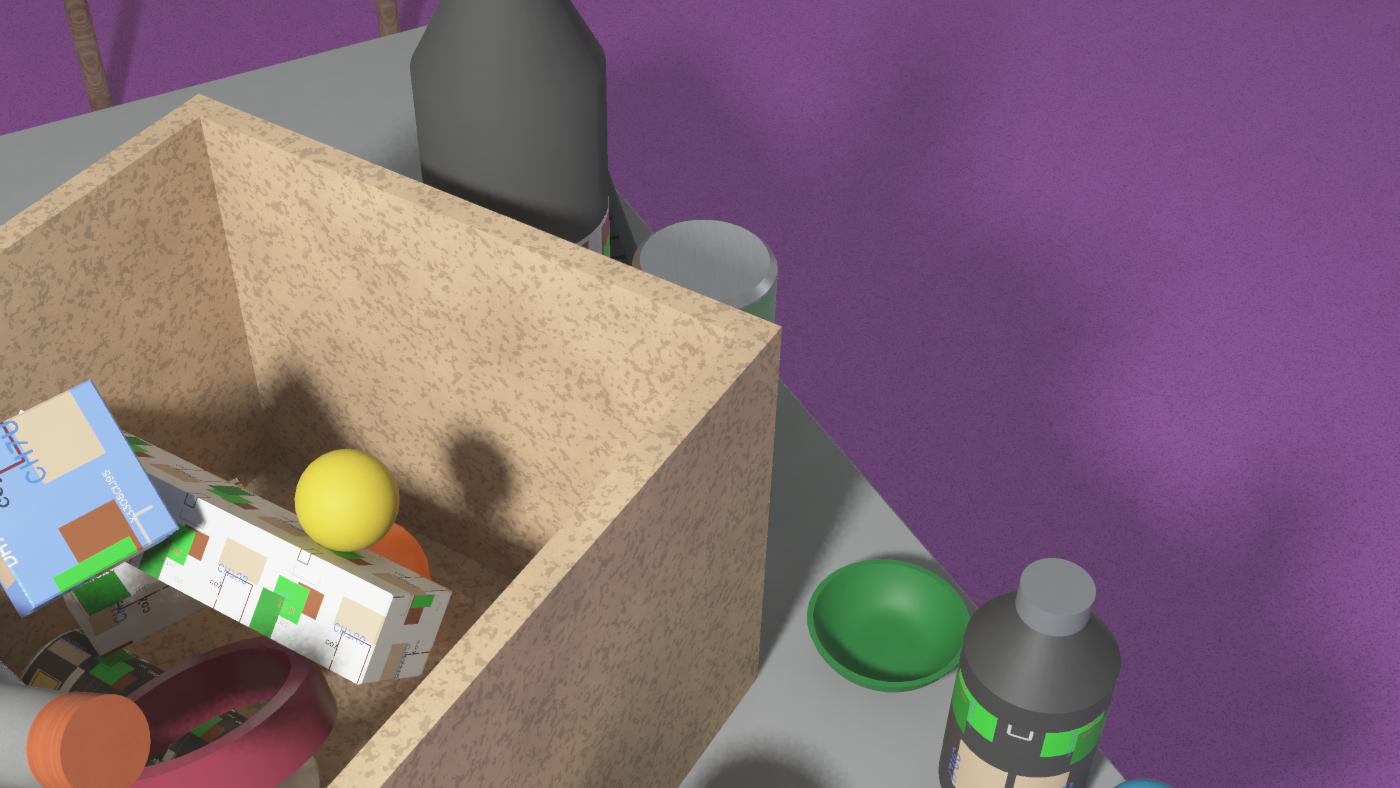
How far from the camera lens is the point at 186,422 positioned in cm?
82.9

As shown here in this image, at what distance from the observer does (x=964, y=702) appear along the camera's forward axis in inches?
28.29

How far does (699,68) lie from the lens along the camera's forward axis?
2356 mm

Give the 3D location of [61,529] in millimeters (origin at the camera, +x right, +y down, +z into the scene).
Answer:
(-231, 49, 621)

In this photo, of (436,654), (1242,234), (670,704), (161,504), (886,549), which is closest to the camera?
(161,504)

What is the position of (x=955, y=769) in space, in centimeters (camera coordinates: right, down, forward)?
(11.1, 16.4, 74.6)

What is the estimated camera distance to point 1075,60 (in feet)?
7.843

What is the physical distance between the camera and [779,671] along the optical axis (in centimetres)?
81.5

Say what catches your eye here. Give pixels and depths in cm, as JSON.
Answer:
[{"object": "ball", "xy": [347, 500], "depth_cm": 64.5}, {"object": "bowl", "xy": [887, 624], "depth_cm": 83.2}]

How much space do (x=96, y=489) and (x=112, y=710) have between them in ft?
0.493

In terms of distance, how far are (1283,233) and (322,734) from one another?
5.703 feet

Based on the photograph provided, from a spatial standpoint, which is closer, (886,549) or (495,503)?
(495,503)

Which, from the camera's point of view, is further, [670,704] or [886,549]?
[886,549]

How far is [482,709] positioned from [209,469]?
1.188 feet

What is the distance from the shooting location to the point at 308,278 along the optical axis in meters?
0.788

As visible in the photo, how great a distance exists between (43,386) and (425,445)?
0.573 ft

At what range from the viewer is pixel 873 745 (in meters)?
0.785

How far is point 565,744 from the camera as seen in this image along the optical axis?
2.050 feet
